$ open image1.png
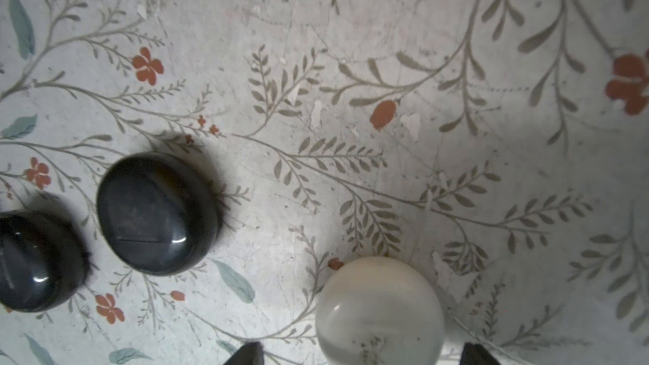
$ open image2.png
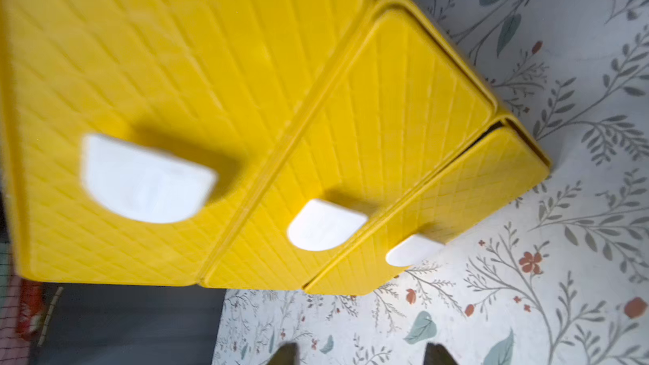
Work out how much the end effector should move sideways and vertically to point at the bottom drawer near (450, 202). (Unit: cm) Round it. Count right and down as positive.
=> (5, -2)
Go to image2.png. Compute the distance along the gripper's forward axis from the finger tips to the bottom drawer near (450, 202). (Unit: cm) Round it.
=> 8
